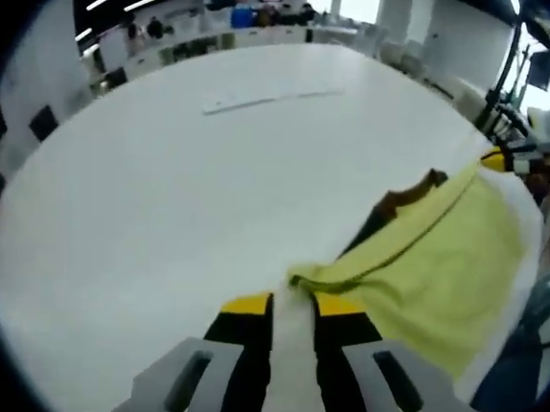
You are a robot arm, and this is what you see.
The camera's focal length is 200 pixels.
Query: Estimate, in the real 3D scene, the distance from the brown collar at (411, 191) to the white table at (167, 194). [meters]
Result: 0.296 metres
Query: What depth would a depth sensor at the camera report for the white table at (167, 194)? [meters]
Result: It's 0.220 metres away.
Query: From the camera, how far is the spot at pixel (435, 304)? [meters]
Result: Somewhere near 0.131 metres.
